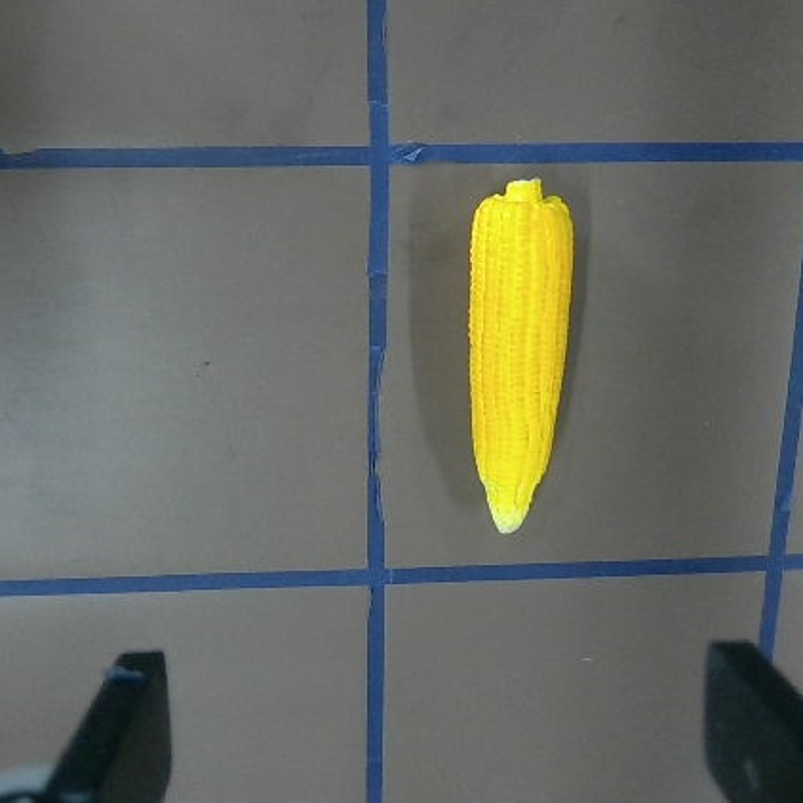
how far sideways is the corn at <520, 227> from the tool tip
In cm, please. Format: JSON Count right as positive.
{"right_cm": 6.0}

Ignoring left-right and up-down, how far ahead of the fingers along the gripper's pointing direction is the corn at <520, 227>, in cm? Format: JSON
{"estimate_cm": 27.3}

